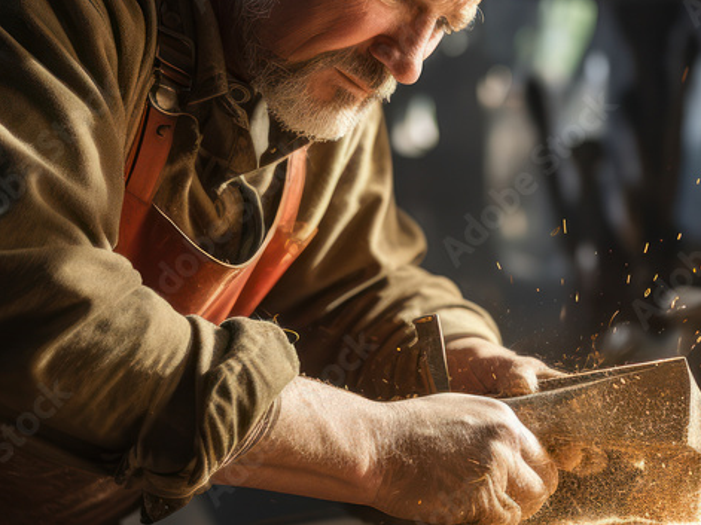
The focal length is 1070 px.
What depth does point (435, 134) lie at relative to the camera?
8.52 m

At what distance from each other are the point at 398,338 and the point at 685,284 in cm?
431

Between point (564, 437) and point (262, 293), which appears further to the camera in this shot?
point (262, 293)

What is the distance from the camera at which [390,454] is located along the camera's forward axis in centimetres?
149

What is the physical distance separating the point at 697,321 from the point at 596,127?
3.59m

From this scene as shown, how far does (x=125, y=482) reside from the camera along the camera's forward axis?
1329 mm

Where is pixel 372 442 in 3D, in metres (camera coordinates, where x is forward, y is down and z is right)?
(1.49, 0.25, 0.03)

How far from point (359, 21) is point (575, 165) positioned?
16.5ft

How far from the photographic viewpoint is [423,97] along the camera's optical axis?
8.41m

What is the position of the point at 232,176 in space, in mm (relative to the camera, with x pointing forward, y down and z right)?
(1870, -151, -205)

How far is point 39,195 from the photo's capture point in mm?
1280

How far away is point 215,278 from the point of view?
6.07 ft

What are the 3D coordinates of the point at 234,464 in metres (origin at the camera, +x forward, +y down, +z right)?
(1.44, 0.27, -0.15)

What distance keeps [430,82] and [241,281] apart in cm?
660

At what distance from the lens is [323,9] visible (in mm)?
1770

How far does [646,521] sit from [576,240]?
504 centimetres

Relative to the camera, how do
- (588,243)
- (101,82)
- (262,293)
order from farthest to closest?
(588,243)
(262,293)
(101,82)

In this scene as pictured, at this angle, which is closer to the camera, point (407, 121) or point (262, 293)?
point (262, 293)

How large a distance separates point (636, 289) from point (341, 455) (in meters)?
4.96

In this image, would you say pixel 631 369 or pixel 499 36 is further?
pixel 499 36

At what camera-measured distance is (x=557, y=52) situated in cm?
848

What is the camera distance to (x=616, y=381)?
160cm

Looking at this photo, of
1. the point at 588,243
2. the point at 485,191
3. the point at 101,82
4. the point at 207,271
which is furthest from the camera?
the point at 485,191
